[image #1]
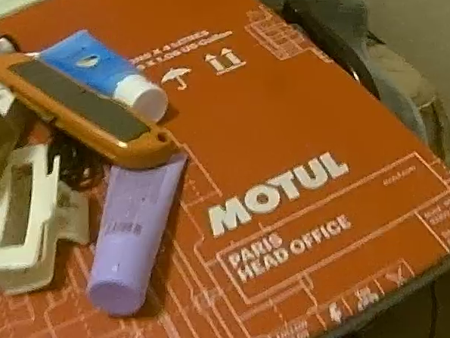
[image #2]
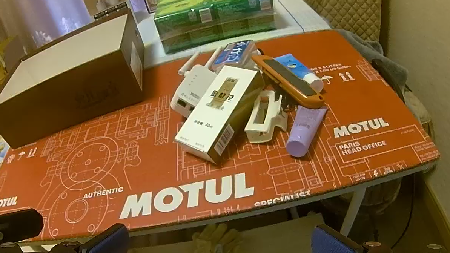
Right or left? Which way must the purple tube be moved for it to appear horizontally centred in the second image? left
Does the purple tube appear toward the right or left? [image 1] left
